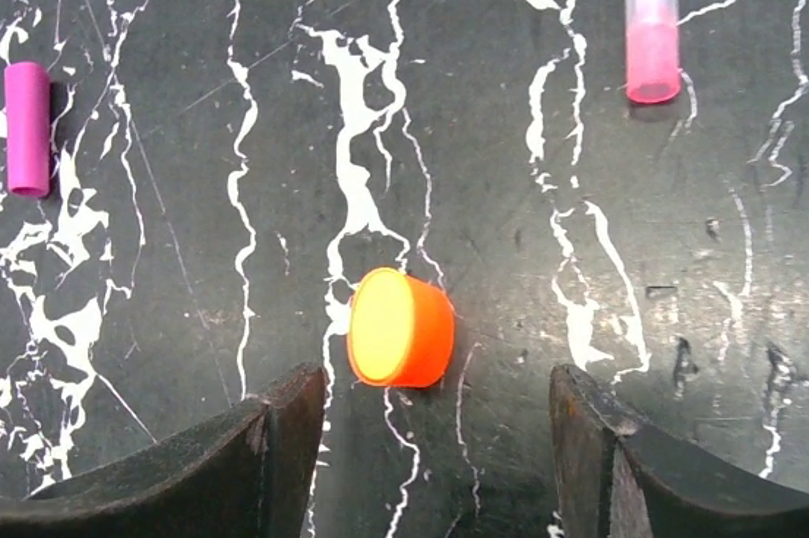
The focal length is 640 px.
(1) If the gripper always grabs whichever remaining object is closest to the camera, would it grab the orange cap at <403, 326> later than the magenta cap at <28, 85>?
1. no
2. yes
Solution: 1
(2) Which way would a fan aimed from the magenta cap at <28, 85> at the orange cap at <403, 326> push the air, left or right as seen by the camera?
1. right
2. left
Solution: 1
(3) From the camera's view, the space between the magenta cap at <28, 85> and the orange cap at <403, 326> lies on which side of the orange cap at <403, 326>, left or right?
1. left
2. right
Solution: 1
